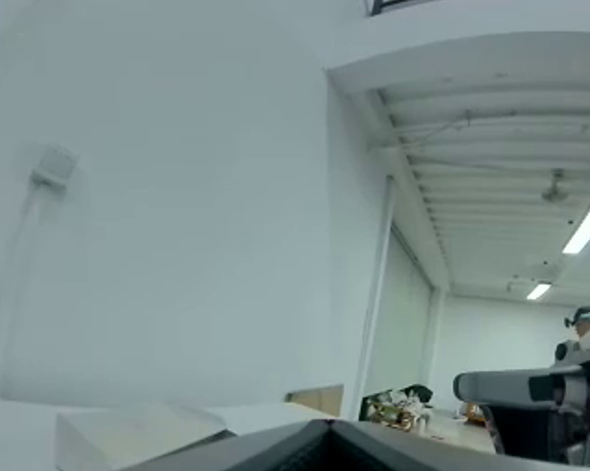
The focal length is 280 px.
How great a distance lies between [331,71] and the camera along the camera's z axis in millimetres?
1495

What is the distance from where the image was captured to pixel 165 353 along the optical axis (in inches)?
29.06

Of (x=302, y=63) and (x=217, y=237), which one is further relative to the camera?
(x=302, y=63)

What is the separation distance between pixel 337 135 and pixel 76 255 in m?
1.396

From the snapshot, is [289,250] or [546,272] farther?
[546,272]

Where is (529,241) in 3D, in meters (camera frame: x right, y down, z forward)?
(2.892, -0.034, 2.788)

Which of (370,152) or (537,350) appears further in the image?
(537,350)

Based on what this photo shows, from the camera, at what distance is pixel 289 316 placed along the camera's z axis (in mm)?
1211

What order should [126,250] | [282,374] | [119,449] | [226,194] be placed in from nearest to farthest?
[119,449]
[126,250]
[226,194]
[282,374]

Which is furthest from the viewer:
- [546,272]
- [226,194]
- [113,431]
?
[546,272]

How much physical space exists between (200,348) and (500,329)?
5.160m

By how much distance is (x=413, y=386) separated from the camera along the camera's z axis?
3833 mm

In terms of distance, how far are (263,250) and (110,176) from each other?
59.6 centimetres

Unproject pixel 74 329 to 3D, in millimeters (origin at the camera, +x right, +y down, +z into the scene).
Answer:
(-531, 202, 558)

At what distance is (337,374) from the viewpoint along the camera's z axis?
156.6cm

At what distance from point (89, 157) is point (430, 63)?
1511mm

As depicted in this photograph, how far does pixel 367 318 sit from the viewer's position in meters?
1.928

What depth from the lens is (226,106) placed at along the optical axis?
96.4 centimetres

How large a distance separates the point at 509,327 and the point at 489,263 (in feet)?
4.864

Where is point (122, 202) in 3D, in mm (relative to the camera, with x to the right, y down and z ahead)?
(-446, -97, 686)

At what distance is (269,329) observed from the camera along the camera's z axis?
1.099 metres

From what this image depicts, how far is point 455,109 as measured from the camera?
1.766 metres

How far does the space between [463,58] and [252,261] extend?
1.409m
